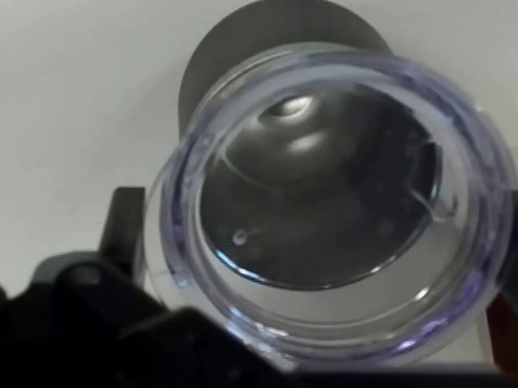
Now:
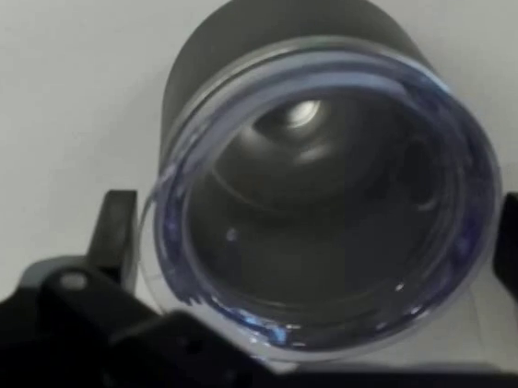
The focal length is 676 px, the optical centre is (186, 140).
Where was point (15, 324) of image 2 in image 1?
on the gripper
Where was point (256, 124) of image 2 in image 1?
[260, 116]
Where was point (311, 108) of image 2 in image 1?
[305, 101]
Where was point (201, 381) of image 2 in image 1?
on the gripper
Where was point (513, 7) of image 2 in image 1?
[477, 21]
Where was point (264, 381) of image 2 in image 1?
on the gripper
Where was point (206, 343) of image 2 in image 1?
on the gripper
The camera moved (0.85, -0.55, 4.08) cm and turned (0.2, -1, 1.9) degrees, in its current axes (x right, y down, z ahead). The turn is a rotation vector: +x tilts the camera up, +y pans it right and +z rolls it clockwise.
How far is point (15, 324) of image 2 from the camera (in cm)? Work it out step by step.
In image 1: it moves with the camera, so can't triangulate
Estimated depth ≈ 11.2 cm
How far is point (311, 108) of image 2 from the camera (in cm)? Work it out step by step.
In image 1: (305, 101)
Lens distortion: small
Corrected for the turn = (305, 101) rotated by (-0.2, 1, -1.9) degrees = (316, 99)
Shift in y = 99 − 108 = -9 px, too small to triangulate
Estimated depth ≈ 25.3 cm
